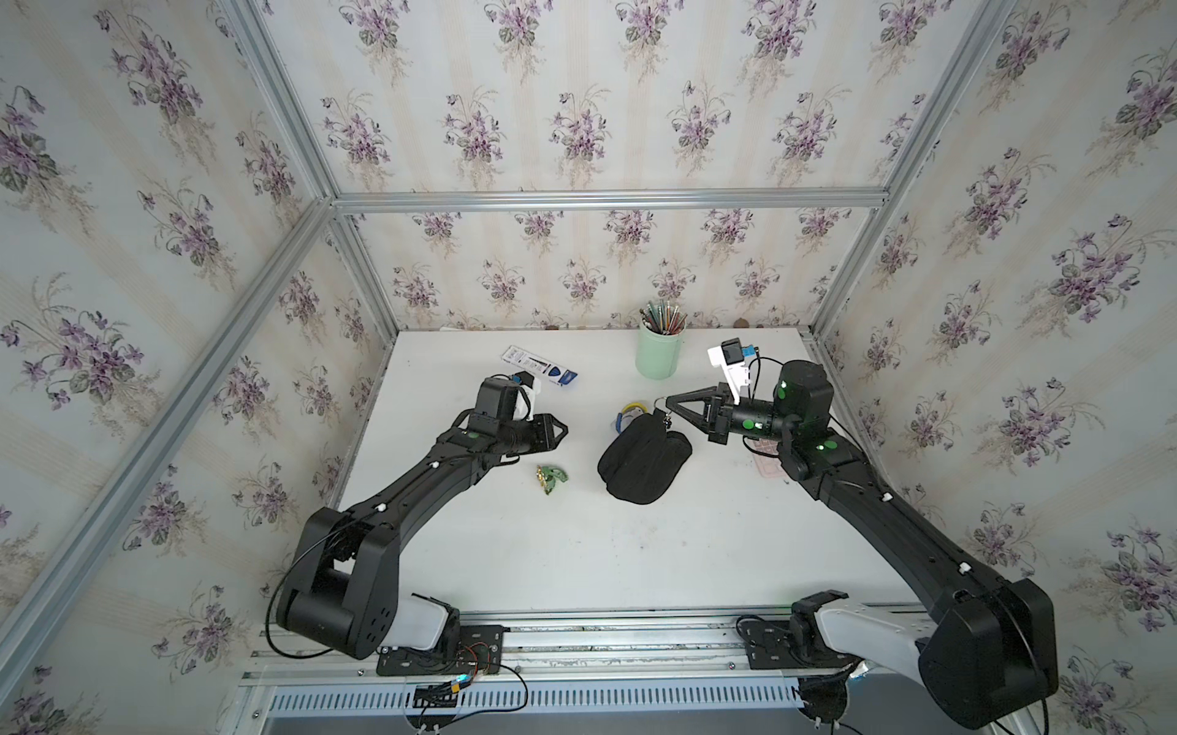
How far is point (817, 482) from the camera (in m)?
0.567
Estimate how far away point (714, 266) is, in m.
1.133
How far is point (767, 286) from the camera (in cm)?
118.3
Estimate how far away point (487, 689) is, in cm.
71.8
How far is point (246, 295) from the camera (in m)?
0.737
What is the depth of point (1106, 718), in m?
0.595
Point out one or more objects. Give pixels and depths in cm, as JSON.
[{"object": "aluminium frame profile", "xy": [338, 201], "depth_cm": 95.0}, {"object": "coloured pencils bunch", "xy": [666, 320], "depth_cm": 107.1}, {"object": "small circuit board", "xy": [443, 694], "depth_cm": 72.4}]
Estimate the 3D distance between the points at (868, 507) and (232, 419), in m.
0.926
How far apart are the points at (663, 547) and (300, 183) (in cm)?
101.1
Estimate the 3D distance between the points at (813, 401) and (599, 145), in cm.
66.2
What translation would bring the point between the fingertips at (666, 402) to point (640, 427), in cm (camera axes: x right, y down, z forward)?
-3.7, 4.4, 3.6
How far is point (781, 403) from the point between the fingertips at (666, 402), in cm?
17.2
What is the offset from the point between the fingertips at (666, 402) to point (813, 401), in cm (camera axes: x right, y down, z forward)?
16.3, -1.1, -14.1
